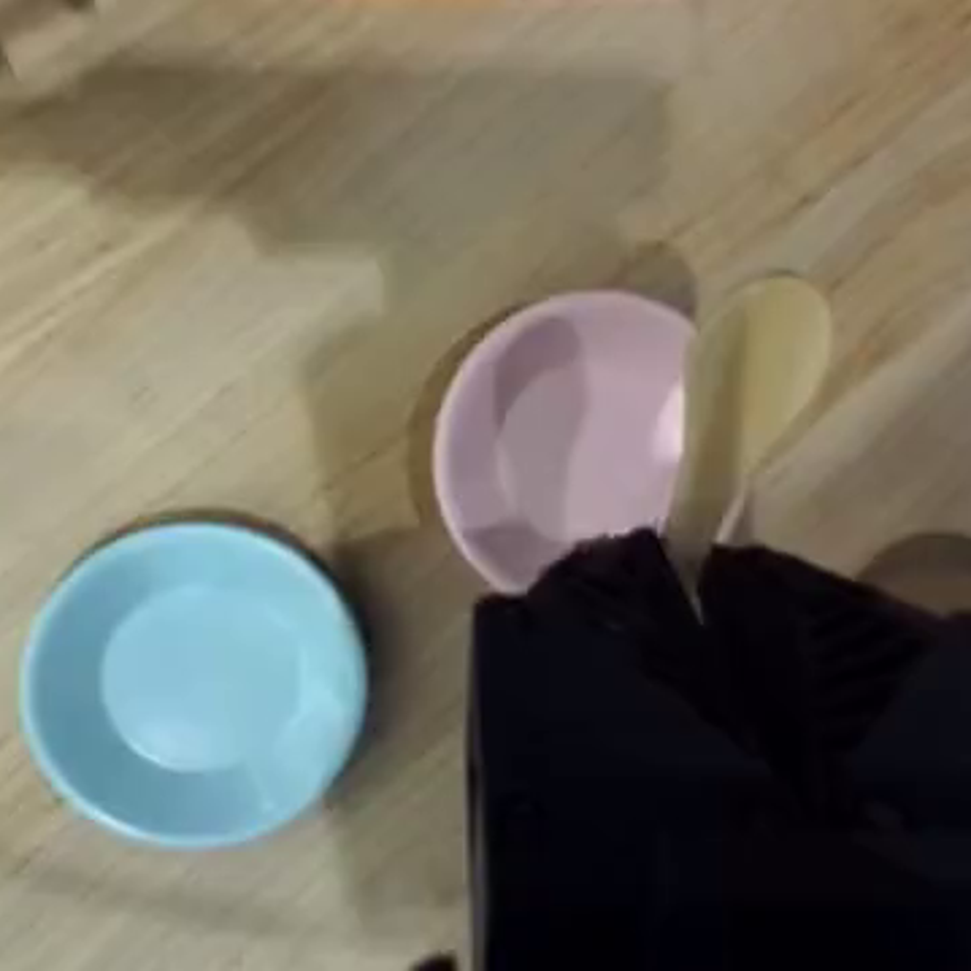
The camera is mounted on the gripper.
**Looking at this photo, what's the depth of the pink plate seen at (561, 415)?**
24.0 cm

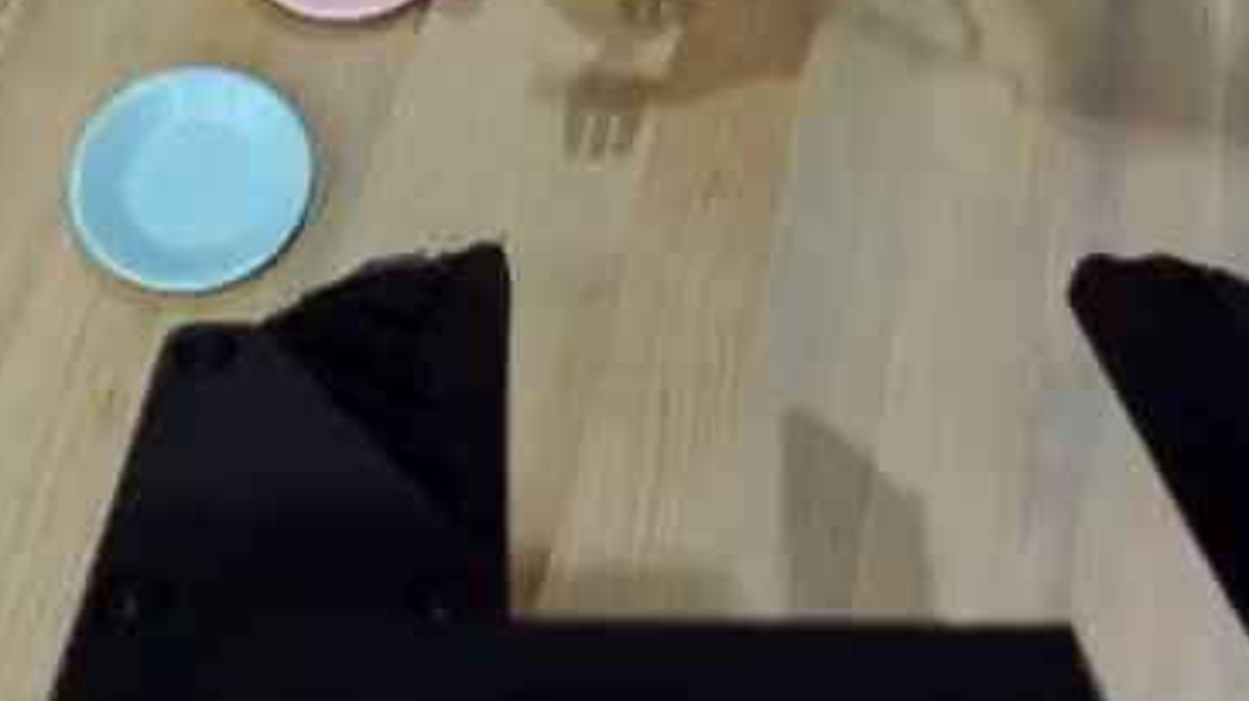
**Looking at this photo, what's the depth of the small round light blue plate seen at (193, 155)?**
41.9 cm

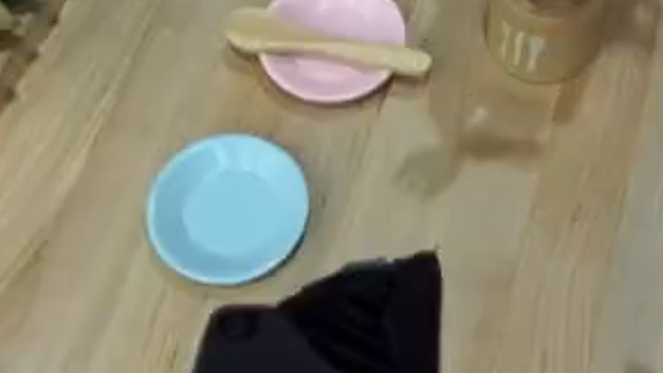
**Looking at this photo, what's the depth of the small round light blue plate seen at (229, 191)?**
42.0 cm

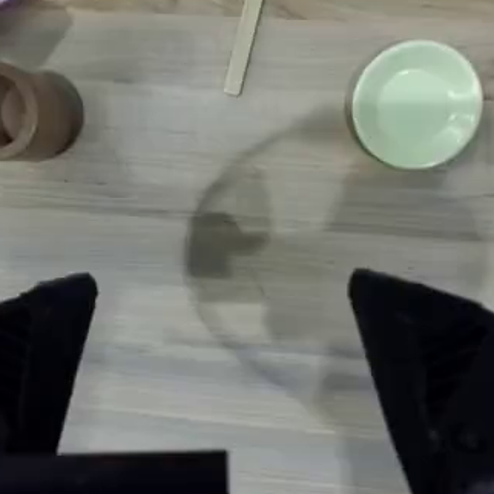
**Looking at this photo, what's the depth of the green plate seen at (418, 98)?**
35.7 cm

